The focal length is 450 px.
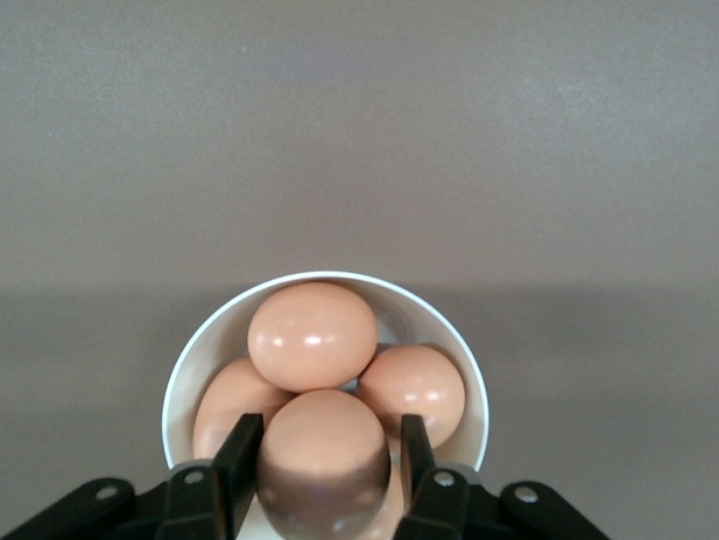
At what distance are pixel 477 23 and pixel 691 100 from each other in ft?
0.329

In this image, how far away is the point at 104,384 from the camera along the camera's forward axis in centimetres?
20.0

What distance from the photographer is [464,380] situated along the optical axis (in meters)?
0.171

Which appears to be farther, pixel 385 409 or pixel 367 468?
pixel 385 409

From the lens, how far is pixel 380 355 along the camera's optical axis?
0.567ft

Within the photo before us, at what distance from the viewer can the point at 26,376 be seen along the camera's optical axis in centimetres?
19.8

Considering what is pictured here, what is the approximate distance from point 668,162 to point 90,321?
0.863 feet

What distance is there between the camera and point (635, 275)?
204mm

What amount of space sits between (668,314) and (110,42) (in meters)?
0.269

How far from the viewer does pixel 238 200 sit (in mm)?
190

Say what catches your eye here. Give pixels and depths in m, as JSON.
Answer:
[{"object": "bowl", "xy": [211, 344], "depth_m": 0.172}]

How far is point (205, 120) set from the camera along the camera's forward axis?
185mm

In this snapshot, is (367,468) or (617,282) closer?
(367,468)

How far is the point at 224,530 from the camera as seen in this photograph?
4.34 inches

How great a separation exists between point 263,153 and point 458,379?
0.119 meters

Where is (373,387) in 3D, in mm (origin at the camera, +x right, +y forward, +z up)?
(5, 162, -43)

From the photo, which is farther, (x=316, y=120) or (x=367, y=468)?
(x=316, y=120)

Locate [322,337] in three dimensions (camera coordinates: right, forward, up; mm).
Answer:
(-12, 150, -23)
